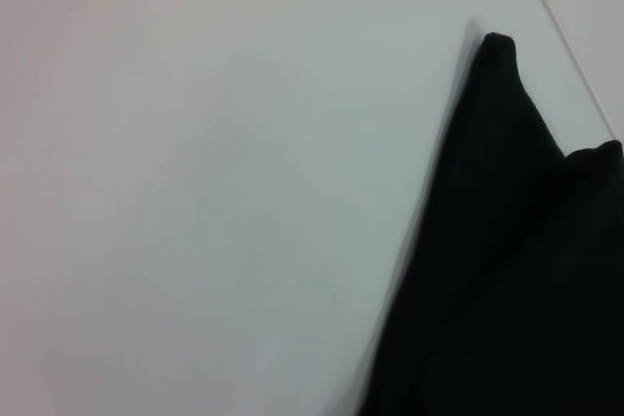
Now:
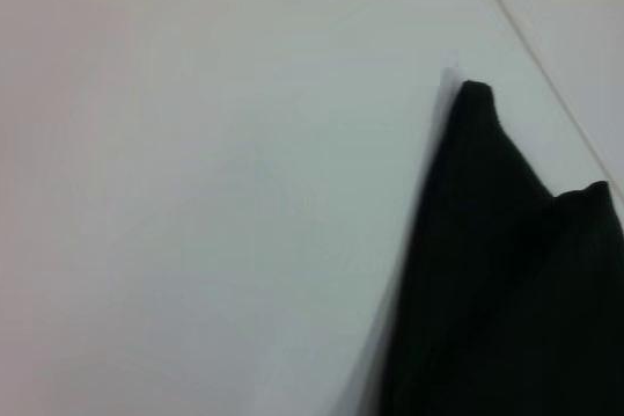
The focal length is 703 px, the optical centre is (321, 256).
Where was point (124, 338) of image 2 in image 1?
[164, 258]
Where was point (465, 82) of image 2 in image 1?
[489, 35]
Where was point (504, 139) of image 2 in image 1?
[521, 95]
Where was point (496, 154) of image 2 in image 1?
[513, 109]
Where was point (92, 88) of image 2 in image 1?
[138, 10]
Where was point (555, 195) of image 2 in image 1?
[567, 154]
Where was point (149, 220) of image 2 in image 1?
[189, 146]
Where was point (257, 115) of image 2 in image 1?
[291, 51]
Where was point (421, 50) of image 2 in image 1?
[447, 0]
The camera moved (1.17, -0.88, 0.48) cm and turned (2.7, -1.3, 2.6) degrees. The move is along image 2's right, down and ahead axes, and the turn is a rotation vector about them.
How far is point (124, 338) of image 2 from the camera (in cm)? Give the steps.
Same point in image 1: (164, 258)
Lens distortion: small
Corrected for the turn = (164, 258) rotated by (-2.7, 1.3, -2.6) degrees = (181, 298)
Shift in x = 181 − 124 = 57 px
Pixels from centre = 181 − 321 = -140 px
Depth = (focal length × move right − pixels from centre × move ahead) / shift = (703 × 1.17 − (-140) × 0.48) / 57 = (822.51 − (-67.2)) / 57 = 889.71 / 57 = 15.6 cm
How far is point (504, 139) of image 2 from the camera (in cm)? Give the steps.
Same point in image 1: (521, 95)
Lens distortion: small
Corrected for the turn = (521, 95) rotated by (-2.7, 1.3, -2.6) degrees = (530, 119)
Shift in x = 530 − 504 = 26 px
Pixels from centre = 530 − 321 = 209 px
Depth = (focal length × move right − pixels from centre × move ahead) / shift = (703 × 1.17 − 209 × 0.48) / 26 = (822.51 − 100.32) / 26 = 722.19 / 26 = 27.8 cm
